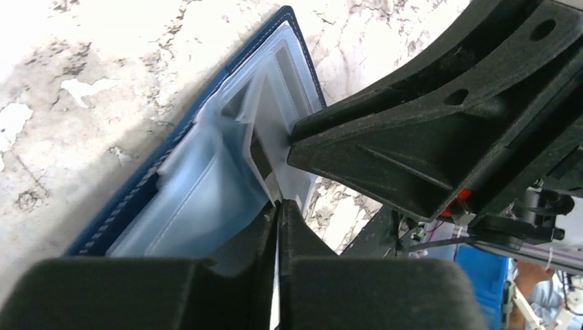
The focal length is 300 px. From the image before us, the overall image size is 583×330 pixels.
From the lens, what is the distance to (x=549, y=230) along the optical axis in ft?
1.022

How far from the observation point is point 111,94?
10.6cm

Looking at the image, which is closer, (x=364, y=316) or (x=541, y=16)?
(x=364, y=316)

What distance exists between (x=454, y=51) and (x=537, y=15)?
0.034 m

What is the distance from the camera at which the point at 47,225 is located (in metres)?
0.097

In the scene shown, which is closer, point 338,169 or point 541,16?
point 541,16

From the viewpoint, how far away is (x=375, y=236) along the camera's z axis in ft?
1.086

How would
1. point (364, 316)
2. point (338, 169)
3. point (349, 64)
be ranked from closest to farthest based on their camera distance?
point (364, 316) → point (338, 169) → point (349, 64)

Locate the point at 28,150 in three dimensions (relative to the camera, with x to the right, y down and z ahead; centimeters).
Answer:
(-8.2, -0.6, 9.0)

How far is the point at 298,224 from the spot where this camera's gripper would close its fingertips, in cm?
4.4

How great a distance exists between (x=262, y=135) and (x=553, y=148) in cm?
12.4

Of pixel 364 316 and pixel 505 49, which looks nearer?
pixel 364 316

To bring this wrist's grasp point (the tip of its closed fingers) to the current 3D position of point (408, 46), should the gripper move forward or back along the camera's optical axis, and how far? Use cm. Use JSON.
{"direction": "forward", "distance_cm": 17.3}

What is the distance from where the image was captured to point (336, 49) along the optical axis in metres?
0.213

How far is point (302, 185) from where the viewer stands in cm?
19.2

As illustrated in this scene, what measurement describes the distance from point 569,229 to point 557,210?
2.2cm

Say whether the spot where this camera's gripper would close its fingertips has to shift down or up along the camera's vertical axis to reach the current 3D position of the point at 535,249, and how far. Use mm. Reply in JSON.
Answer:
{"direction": "down", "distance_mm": 154}

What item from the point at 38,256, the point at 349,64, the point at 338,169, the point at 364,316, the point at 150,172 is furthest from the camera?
the point at 349,64

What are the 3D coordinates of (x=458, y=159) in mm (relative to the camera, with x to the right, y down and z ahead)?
(77, -5, 138)

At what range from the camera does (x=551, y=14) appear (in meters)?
0.103

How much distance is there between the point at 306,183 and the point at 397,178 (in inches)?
2.44

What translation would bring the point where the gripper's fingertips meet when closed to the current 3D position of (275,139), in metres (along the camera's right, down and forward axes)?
(-0.003, -0.034, 0.011)

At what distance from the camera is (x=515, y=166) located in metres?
0.131

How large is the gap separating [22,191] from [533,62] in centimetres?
17.3

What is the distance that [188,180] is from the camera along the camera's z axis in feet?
0.417

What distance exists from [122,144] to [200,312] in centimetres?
9.7

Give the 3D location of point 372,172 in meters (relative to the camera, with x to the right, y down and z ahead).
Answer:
(0.040, 0.002, 0.153)
